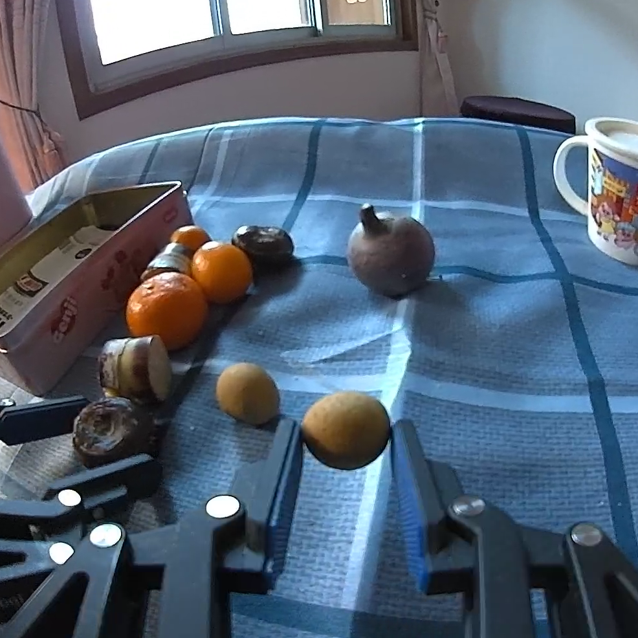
What width must the gripper clear to close on the tan round fruit located at column 346, row 427 in centimeters? Answer in JSON.
=> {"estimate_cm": 2.6}
For this photo, is the stool located at column 501, row 109 or the metal tin located at column 58, row 313 closer to the camera? Answer in JSON.
=> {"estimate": "metal tin"}
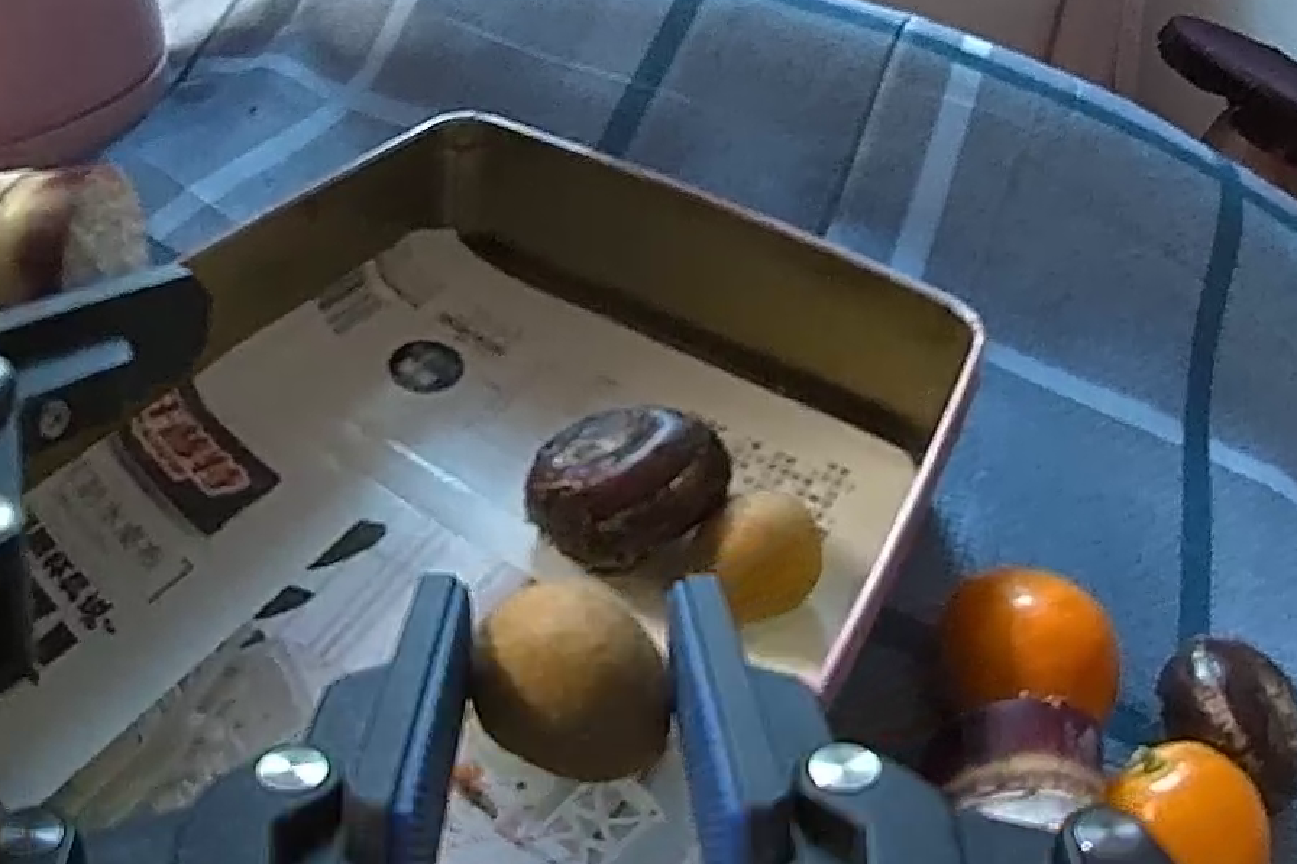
What width must the gripper clear to close on the dark wrinkled fruit located at column 626, row 482 in centimeters? Answer in JSON.
=> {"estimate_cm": 3.8}
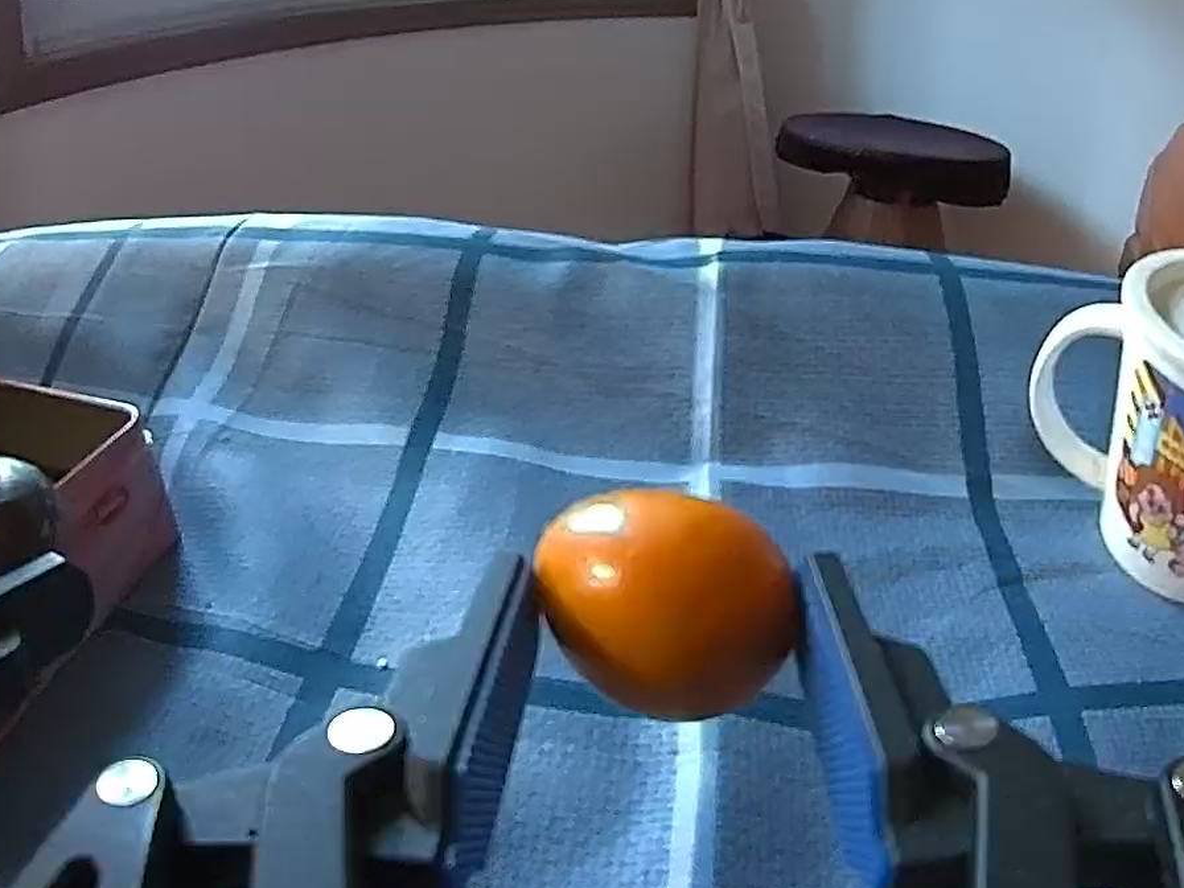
What width must the gripper clear to close on the small orange located at column 670, row 596 in centimeters? Answer in JSON.
=> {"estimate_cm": 3.4}
